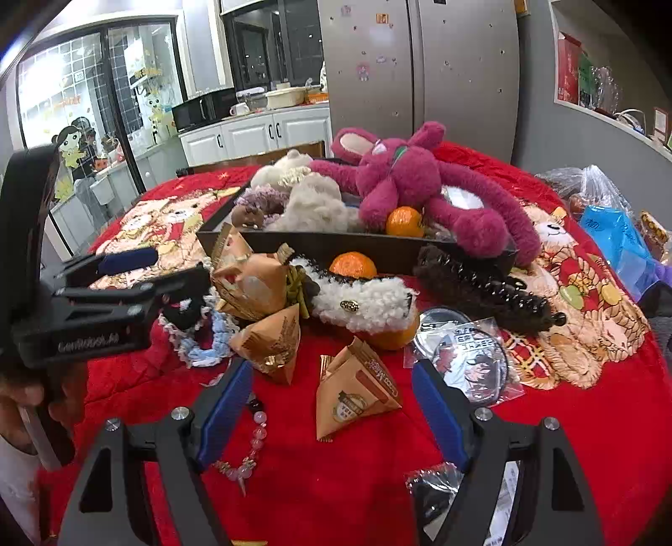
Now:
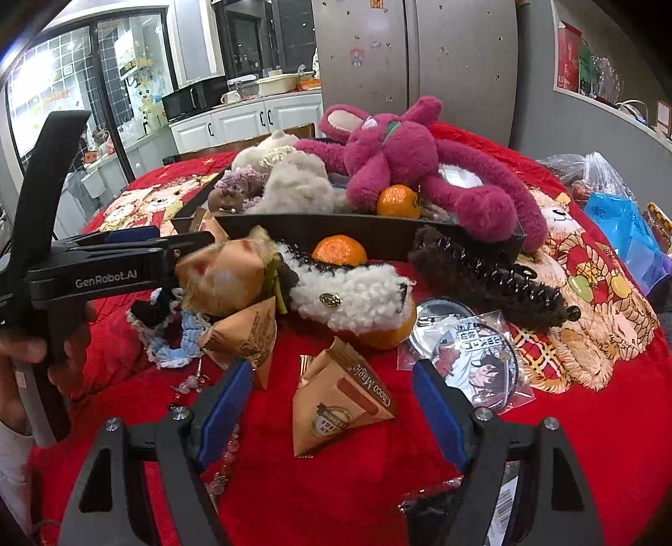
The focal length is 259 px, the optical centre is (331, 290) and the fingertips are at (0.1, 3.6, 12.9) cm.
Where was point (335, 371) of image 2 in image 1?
[354, 364]
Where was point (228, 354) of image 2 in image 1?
[260, 352]
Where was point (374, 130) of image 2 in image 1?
[383, 155]
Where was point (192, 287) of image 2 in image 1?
[225, 294]
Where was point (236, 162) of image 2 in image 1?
[256, 180]
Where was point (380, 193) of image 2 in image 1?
[388, 214]
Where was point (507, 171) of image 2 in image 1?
[503, 192]
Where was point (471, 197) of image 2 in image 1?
[467, 219]
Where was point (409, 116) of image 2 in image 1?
[415, 141]
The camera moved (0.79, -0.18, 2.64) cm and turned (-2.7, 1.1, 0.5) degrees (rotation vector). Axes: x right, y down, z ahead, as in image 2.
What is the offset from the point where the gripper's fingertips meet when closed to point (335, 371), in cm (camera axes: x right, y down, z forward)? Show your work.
Match in image 1: (354, 364)
Lens distortion: small
With the camera's turn undone = (354, 364) rotated by (2.7, -1.1, -0.5) degrees = (349, 351)
Disparity in y = 351 − 371 = -20 px
Pixels from centre = 351 − 290 = 61 px
Depth = (focal length × move down − pixels from centre × move ahead) ÷ disparity = (259 × (-0.18) − 61 × 2.64) ÷ (-20) = (-46.62 − 161.04) ÷ (-20) = -207.66 ÷ (-20) = 10.4 cm
Right of the camera ≈ 0.2 cm
Down from the camera ≈ 3.4 cm
Offset = (right, down, depth) − fingertips = (0.2, 3.4, 10.4) − (0.1, 3.6, 12.9) = (0.1, -0.2, -2.5) cm
Between the fingers? yes
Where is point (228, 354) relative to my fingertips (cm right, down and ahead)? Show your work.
Match in image 1: (260, 352)
Lens distortion: too large to triangulate
Depth ≈ 12.0 cm
Right of the camera ≈ -5.2 cm
Down from the camera ≈ 3.2 cm
Offset = (right, down, depth) − fingertips = (-5.2, 3.2, 12.0) − (0.1, 3.6, 12.9) = (-5.3, -0.4, -0.9) cm
Between the fingers? no
